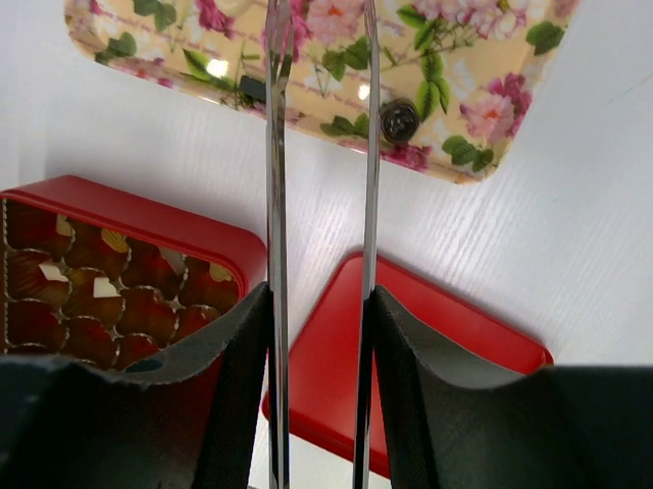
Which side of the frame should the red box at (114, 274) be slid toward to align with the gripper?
Right
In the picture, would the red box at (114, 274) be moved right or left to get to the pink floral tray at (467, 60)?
Right
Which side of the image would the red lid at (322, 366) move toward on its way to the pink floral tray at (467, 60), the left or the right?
Right
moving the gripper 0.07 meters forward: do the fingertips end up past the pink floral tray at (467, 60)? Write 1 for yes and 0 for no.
0
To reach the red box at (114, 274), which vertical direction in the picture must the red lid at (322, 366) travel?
Up
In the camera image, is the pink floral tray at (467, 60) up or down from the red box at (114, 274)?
Up
